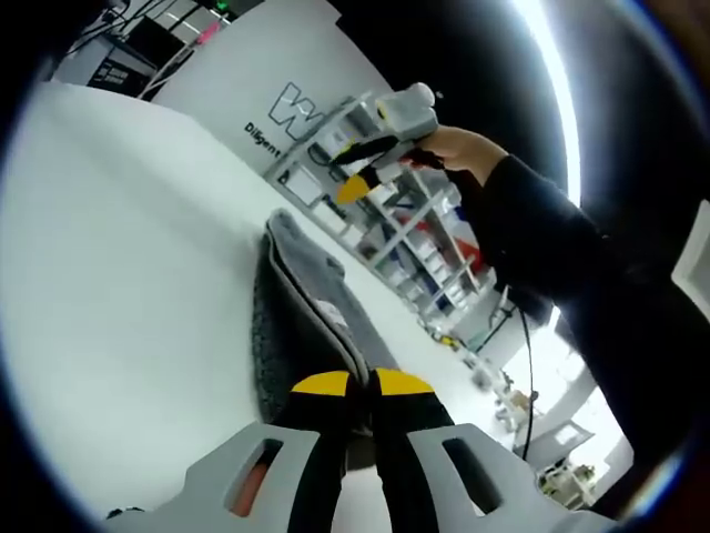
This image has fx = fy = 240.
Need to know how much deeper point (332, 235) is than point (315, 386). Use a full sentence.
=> The distance from the camera to point (332, 235) minus the distance to point (315, 386) comes out to 259 centimetres.
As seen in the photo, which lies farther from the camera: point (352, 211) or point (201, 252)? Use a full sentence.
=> Comparing how far point (352, 211) and point (201, 252) are from the camera, the farther is point (352, 211).
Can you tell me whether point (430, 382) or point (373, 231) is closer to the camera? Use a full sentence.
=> Of point (430, 382) and point (373, 231), the one in front from the camera's view is point (430, 382).
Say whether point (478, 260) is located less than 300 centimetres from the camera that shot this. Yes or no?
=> no
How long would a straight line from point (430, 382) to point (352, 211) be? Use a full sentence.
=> Point (352, 211) lies at a distance from point (430, 382) of about 288 centimetres.
